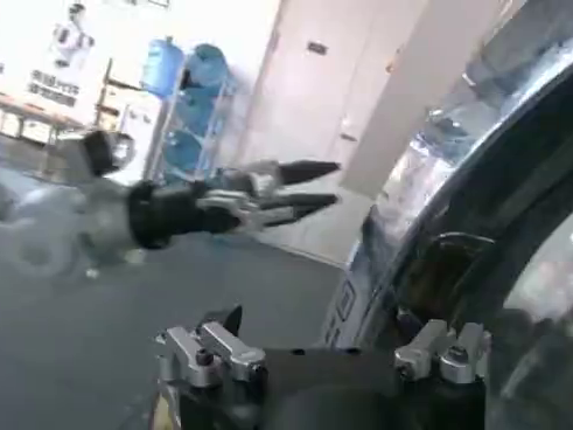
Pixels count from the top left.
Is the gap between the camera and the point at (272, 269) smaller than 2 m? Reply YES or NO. NO.
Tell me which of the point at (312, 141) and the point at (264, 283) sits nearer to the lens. The point at (264, 283).
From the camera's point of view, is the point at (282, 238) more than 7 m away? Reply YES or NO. NO.
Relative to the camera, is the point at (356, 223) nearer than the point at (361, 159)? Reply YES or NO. NO.
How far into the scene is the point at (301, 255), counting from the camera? 3.41 m.
